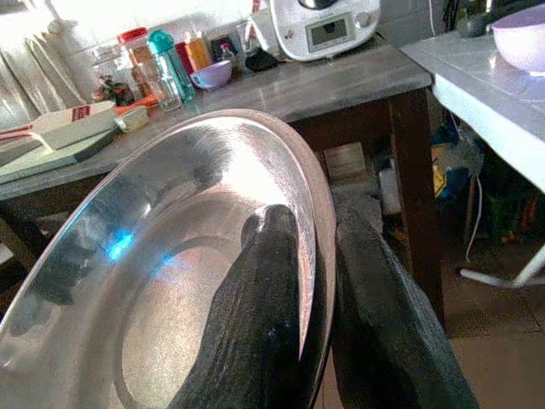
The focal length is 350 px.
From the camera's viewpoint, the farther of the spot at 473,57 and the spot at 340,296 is the spot at 473,57.
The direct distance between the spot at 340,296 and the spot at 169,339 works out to 0.104 m.
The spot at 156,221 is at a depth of 0.189 m.
